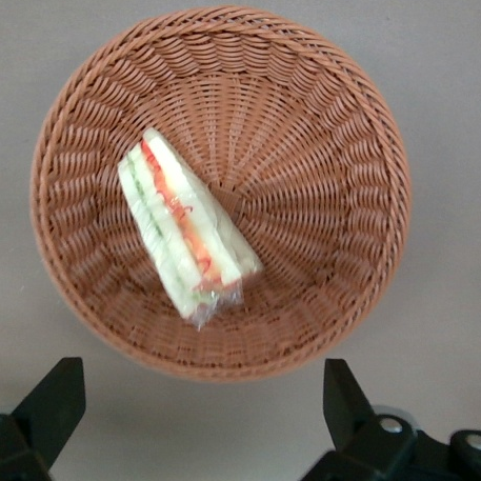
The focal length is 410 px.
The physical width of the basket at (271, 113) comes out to 28.6 centimeters.
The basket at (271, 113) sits 33.4 centimeters from the camera.
